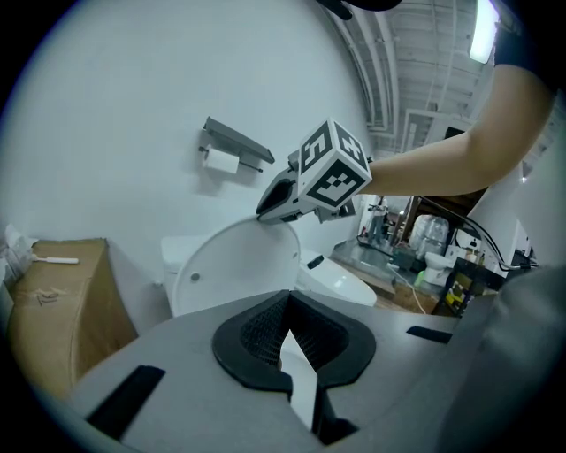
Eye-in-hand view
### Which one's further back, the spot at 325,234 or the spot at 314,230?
the spot at 325,234

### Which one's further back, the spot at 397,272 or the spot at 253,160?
the spot at 397,272

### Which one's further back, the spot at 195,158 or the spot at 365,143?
the spot at 365,143

